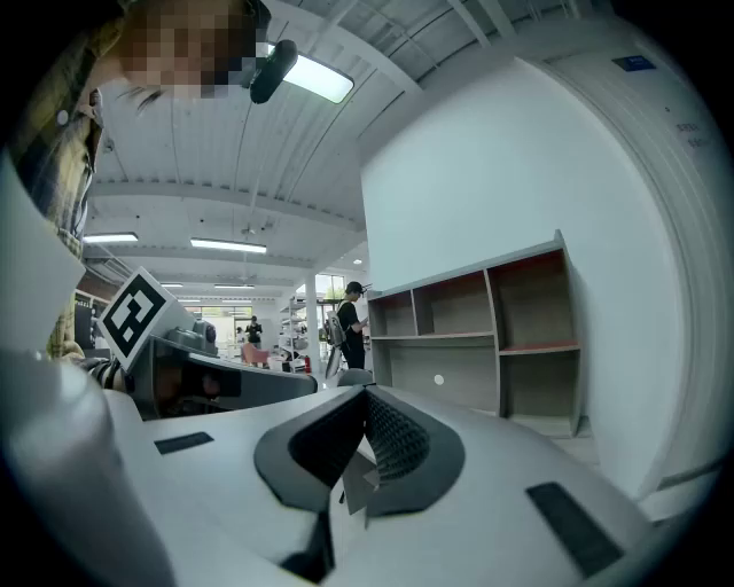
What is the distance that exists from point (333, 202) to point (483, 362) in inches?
102.66

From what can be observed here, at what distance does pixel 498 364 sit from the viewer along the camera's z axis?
45.7cm

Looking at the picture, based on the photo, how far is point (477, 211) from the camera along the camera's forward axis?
63.5 cm

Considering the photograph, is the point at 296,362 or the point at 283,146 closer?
the point at 283,146

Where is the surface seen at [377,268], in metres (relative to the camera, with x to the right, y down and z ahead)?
(0.057, -0.184, 1.110)

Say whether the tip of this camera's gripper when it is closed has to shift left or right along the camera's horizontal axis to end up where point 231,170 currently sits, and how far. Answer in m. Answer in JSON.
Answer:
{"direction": "left", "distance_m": 1.536}

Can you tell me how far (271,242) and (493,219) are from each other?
356.3cm

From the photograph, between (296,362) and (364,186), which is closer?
(364,186)

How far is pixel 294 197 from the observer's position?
2122 mm

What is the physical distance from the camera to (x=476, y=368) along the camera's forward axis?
0.622m

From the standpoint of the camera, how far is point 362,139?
1338 millimetres

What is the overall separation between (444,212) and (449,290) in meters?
0.382

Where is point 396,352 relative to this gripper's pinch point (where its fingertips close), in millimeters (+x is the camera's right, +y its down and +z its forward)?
(162, 264, 858)

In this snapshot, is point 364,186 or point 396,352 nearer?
point 396,352

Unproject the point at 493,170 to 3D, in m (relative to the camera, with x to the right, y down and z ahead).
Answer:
(0.543, -0.555, 0.560)

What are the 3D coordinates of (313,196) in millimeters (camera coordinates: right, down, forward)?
(-775, -1410, 2172)

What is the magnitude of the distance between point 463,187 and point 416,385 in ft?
3.327

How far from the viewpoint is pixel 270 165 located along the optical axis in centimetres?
151.9

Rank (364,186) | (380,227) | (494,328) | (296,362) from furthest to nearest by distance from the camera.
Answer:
(296,362) > (364,186) > (380,227) > (494,328)

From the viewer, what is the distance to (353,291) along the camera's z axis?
216.4cm

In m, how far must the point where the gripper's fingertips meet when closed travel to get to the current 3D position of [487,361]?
0.709

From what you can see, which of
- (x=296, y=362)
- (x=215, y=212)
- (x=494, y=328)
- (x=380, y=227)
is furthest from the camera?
(x=296, y=362)

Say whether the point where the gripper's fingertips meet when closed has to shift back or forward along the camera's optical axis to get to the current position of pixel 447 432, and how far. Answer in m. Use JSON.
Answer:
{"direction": "back", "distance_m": 0.052}

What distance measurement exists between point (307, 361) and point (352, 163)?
4.047 metres

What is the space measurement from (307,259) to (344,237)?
1.306m

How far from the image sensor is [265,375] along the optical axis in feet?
0.372

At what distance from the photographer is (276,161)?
148.6 cm
